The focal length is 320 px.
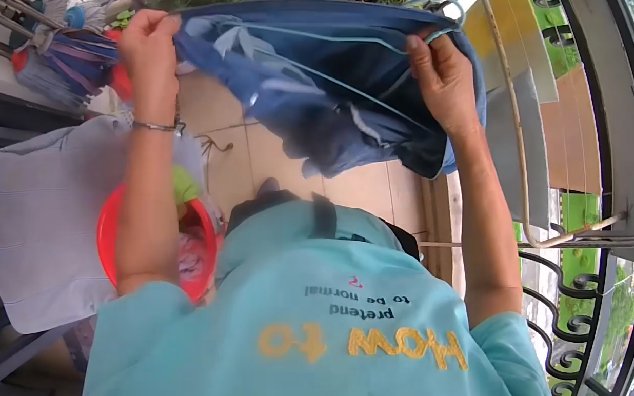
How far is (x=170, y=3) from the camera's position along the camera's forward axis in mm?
991

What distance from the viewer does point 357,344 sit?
0.198 meters

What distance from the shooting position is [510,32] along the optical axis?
400mm

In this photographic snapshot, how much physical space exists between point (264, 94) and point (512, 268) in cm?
37.1

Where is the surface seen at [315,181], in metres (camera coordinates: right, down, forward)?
(-0.005, -0.075, 1.468)

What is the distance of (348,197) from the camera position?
145.7 centimetres

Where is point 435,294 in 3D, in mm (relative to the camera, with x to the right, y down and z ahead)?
(113, 89, 273)

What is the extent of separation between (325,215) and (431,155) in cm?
19.1

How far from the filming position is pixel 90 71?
76.2cm

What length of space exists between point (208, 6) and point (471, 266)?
0.437 m

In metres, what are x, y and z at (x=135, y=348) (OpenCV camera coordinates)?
(-0.136, 0.113, 0.190)

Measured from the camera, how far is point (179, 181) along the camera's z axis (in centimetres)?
64.5

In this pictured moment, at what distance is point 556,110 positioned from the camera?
40.4cm

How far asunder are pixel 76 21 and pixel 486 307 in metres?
1.352

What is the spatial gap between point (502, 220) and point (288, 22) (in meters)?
0.344

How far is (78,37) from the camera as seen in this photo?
65.9 centimetres

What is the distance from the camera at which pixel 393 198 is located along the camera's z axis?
1478 millimetres

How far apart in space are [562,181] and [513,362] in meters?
0.358
